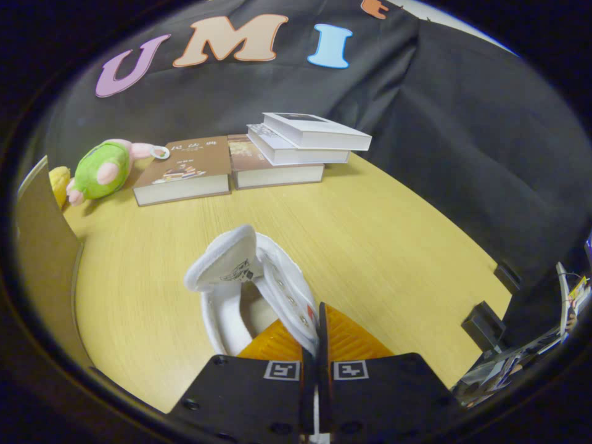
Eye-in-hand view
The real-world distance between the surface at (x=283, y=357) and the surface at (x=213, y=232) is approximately 21 centimetres.
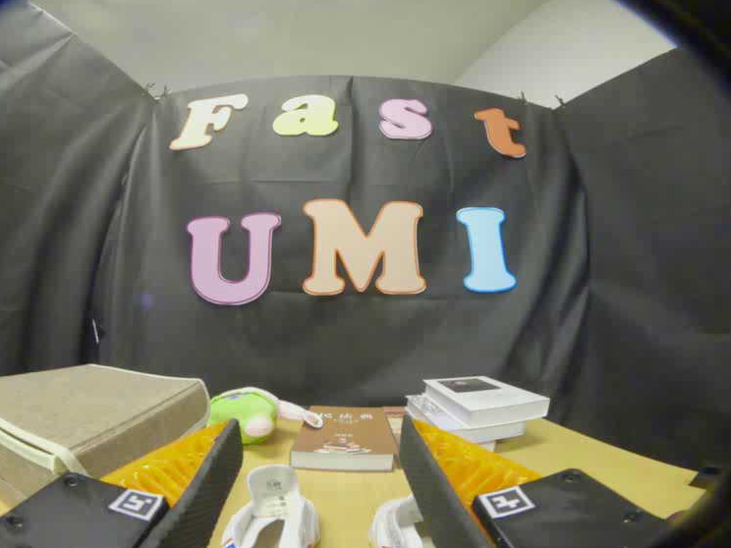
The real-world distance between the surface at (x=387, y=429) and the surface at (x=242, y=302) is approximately 64 centimetres.
